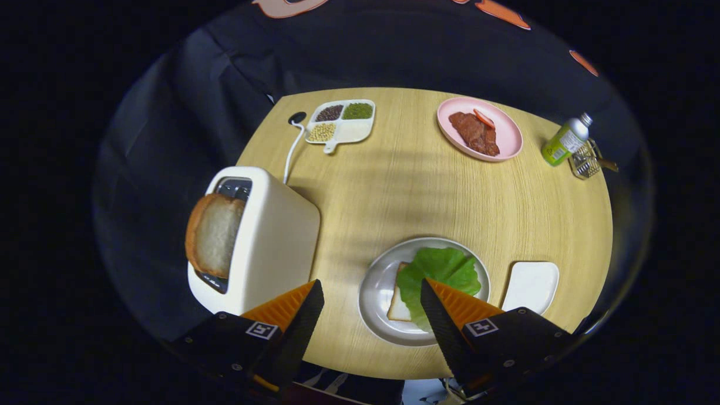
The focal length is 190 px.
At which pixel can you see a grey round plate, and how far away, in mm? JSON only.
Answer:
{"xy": [375, 292], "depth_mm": 271}

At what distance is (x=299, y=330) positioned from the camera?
3.09 inches

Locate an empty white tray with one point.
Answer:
(532, 286)

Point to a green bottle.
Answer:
(565, 140)

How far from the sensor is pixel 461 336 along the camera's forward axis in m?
0.059

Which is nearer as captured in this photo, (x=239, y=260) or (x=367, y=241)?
(x=239, y=260)

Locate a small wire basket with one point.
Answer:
(585,158)

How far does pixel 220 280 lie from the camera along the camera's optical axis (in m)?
0.165

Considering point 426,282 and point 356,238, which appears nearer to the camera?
point 426,282

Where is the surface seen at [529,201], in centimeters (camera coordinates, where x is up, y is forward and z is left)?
(0.6, 27.6, -33.9)

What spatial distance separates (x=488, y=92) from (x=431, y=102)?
0.765 feet

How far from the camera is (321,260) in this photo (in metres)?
0.318

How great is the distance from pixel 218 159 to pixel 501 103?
1213 millimetres

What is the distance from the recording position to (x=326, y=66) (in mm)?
566

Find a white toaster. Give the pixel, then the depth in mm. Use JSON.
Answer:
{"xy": [272, 240], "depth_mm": 205}

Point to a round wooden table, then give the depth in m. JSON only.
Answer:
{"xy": [413, 181], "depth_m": 0.346}

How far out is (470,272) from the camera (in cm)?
23.8

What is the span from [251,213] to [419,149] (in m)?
0.335

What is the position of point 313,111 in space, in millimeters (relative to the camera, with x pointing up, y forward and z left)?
(308, 502, 142)

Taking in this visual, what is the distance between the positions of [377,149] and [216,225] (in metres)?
0.336

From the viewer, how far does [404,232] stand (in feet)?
1.021

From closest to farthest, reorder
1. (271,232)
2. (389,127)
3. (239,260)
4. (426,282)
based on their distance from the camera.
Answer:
(426,282) → (239,260) → (271,232) → (389,127)

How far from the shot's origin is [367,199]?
349 millimetres
